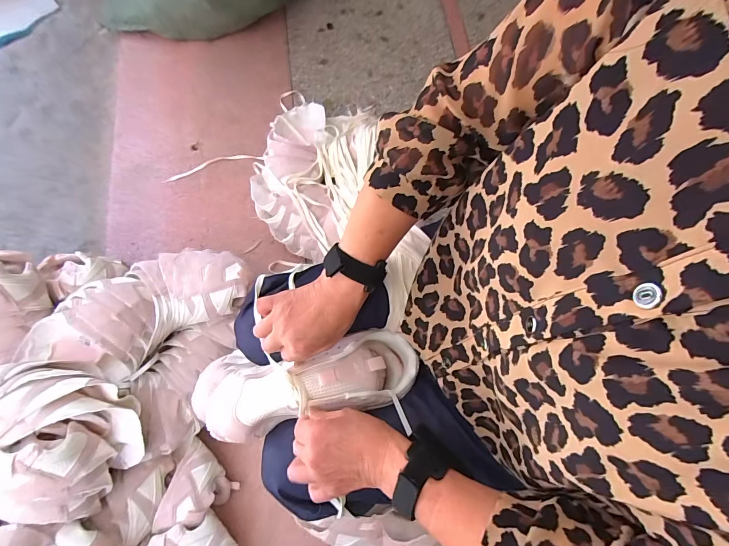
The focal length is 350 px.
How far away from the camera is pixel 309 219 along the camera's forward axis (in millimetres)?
809

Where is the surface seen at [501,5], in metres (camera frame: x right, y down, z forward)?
(0.492, -0.960, 1.270)

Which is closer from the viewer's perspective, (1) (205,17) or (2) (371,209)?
(2) (371,209)

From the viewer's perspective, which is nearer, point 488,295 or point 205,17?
point 488,295

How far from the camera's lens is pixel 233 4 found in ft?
3.201

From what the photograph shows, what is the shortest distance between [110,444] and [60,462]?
0.285 feet

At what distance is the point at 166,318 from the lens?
696 millimetres

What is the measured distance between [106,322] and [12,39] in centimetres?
114.8

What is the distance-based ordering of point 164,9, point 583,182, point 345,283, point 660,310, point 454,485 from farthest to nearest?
1. point 164,9
2. point 345,283
3. point 454,485
4. point 583,182
5. point 660,310

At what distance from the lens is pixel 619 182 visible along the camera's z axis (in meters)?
0.176

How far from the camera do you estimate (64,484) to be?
21.94 inches

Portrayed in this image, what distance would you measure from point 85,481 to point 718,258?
824 millimetres

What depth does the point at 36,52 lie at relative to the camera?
1104 mm

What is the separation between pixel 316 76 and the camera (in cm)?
111.9

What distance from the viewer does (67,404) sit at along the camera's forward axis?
0.570 m

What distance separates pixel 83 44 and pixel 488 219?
1444 mm

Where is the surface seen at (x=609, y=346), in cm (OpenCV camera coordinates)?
(12.9, 3.9, 18.6)

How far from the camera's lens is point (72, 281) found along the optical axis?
69.8 centimetres

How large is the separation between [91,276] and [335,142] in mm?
613

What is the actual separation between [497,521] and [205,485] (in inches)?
24.79

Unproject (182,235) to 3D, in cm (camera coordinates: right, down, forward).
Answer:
(-48.2, -10.0, 93.6)

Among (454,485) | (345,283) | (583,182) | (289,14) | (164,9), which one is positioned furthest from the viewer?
(289,14)
